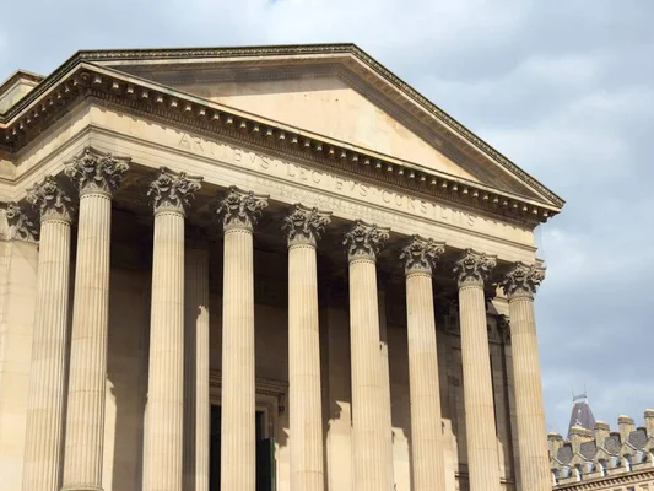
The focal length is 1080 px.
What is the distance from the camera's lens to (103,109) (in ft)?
99.1

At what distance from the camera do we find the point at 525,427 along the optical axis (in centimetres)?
3752

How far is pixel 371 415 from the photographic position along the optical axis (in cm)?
3327

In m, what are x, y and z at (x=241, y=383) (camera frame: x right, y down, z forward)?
(-2.43, 3.91, 30.61)

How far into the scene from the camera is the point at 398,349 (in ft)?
133

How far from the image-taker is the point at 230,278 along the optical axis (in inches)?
1245

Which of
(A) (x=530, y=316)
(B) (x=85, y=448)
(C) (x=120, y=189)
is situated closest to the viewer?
(B) (x=85, y=448)

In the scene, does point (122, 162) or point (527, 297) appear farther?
point (527, 297)

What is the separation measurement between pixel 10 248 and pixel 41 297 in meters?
3.05

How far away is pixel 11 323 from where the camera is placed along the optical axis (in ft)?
104

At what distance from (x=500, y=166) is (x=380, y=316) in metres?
6.96

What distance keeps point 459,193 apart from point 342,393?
26.8 ft

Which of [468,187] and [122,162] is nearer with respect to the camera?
[122,162]

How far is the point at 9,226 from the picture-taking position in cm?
3248

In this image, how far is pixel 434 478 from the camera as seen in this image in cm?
3420

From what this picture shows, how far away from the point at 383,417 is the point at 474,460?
3694 millimetres

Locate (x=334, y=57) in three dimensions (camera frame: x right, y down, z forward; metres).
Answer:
(0.25, -6.30, 36.16)

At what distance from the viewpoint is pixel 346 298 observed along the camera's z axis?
130 feet

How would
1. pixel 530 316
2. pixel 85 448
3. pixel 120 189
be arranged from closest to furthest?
pixel 85 448, pixel 120 189, pixel 530 316

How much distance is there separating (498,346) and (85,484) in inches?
837

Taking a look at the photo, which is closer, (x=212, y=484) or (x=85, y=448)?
(x=85, y=448)

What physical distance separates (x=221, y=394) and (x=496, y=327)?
14978 millimetres

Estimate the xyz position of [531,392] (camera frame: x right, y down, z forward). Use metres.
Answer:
(7.17, 5.13, 37.90)
